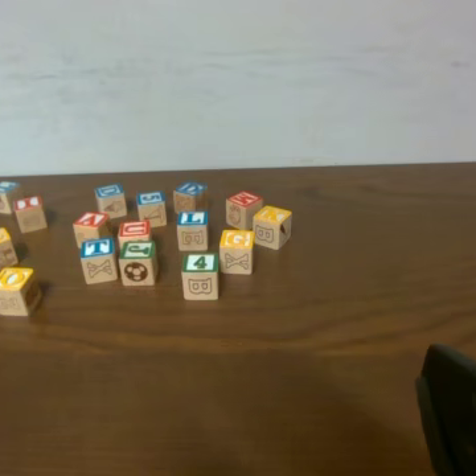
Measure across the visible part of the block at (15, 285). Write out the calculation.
Physical size: about 4.1 cm
Endpoints: (15, 267), (15, 315)
Apparent size = 315 - 267 = 48 px
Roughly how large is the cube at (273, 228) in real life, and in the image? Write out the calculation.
Physical size: about 4.2 cm
Endpoints: (273, 206), (273, 247)
Apparent size = 247 - 206 = 41 px
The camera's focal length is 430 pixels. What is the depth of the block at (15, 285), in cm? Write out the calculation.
Distance from the camera = focal length * physical size / apparent size = 430 * 4.1 / 48 = 36.7 cm
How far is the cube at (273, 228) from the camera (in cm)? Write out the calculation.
Distance from the camera = focal length * physical size / apparent size = 430 * 4.2 / 41 = 44.0 cm
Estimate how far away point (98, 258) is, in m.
0.392
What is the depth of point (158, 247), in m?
0.454
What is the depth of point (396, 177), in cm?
56.6
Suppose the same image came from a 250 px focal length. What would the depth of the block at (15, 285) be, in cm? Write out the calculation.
Distance from the camera = focal length * physical size / apparent size = 250 * 4.1 / 48 = 21.4 cm
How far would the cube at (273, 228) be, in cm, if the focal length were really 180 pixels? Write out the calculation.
Distance from the camera = focal length * physical size / apparent size = 180 * 4.2 / 41 = 18.4 cm
